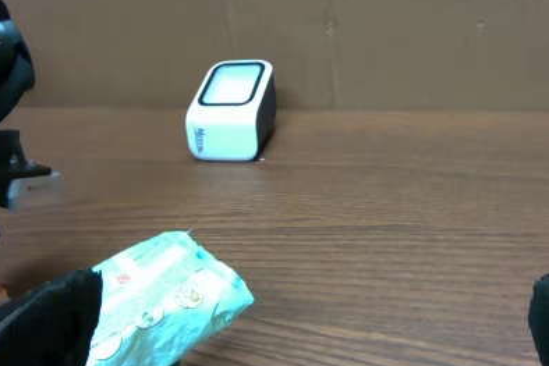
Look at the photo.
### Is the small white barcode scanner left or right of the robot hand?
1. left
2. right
1.

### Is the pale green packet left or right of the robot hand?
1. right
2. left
2.

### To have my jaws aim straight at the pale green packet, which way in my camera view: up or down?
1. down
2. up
1.

